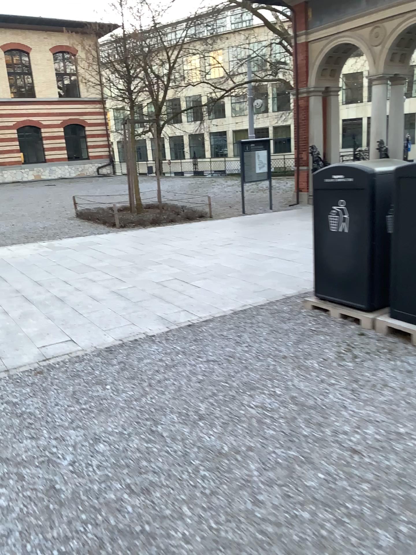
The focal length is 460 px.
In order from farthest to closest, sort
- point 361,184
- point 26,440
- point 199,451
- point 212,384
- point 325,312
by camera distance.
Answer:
1. point 325,312
2. point 361,184
3. point 212,384
4. point 26,440
5. point 199,451

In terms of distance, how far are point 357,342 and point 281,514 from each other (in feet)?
6.47

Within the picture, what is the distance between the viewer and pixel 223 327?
165 inches

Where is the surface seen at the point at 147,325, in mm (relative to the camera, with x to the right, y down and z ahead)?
(-562, 506, 4316)

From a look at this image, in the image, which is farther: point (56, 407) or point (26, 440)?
point (56, 407)

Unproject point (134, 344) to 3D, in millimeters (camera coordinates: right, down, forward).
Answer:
(-622, 626, 3920)

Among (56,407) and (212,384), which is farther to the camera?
(212,384)

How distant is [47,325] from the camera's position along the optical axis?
4.41 meters

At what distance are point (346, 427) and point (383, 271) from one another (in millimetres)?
1826

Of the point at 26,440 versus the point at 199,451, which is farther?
the point at 26,440

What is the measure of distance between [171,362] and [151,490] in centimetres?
140

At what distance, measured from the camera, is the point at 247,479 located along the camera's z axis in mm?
2211

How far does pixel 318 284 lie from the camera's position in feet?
14.7

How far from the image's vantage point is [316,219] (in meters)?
4.31

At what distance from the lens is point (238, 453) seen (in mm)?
2402

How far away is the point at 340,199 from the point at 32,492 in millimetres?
3165

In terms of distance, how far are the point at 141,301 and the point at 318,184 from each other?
2214 mm

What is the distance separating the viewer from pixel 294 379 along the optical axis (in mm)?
3148

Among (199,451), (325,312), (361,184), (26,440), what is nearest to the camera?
(199,451)

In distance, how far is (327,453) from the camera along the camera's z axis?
7.77ft

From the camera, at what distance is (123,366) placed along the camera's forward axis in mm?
3496

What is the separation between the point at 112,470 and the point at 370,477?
126 centimetres

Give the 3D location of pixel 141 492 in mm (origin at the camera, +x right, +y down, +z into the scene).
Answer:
(-311, 1035, 2152)
